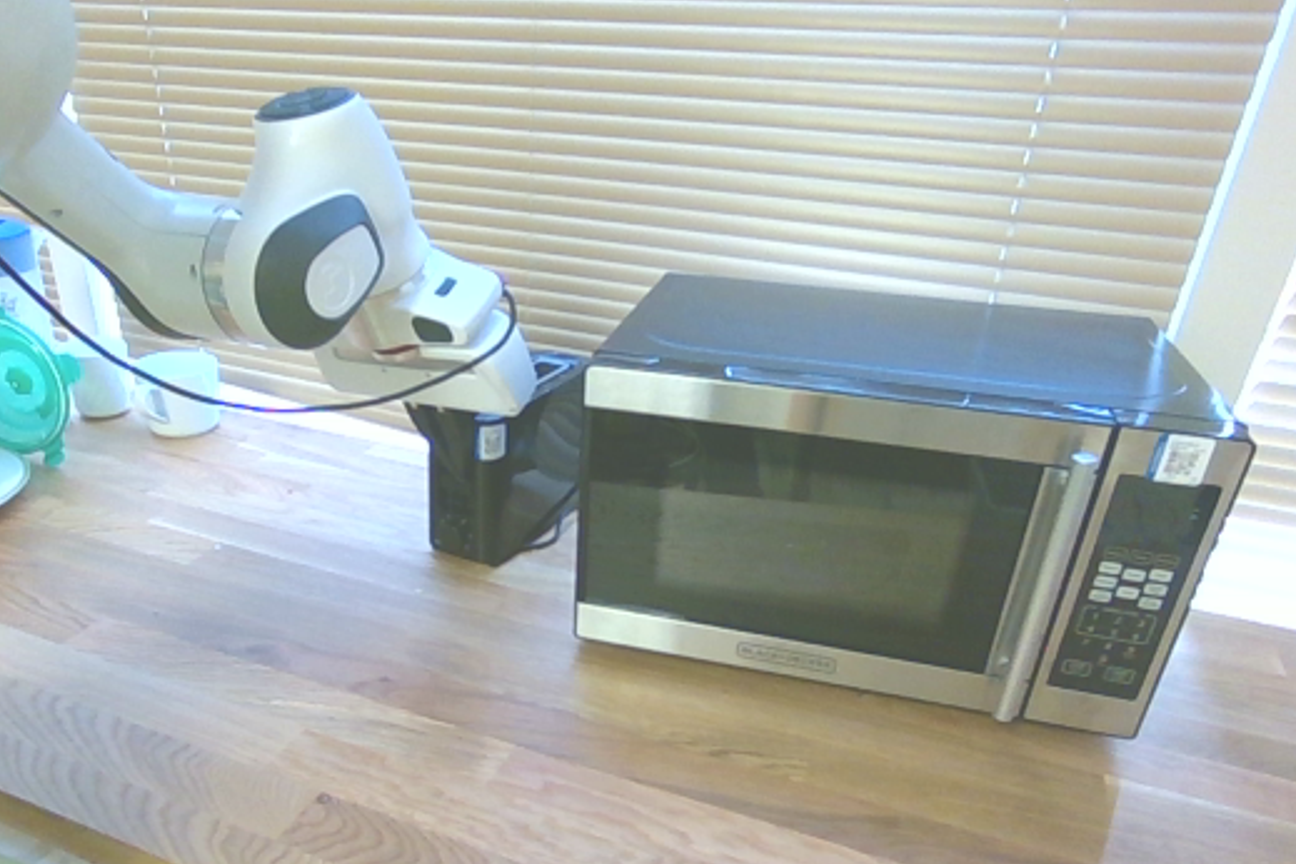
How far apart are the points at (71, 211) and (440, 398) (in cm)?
29.7
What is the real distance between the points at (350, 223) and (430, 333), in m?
0.11
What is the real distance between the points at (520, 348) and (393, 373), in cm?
11.9
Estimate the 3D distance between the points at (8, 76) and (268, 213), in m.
0.18
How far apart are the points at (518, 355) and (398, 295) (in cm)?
9.8
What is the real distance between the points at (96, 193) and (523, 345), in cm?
30.2
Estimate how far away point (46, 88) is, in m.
0.46
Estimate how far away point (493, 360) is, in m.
0.72
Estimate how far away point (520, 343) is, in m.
0.74
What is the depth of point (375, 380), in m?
0.82
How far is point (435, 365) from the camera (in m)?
0.77
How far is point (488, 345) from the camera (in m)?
0.72
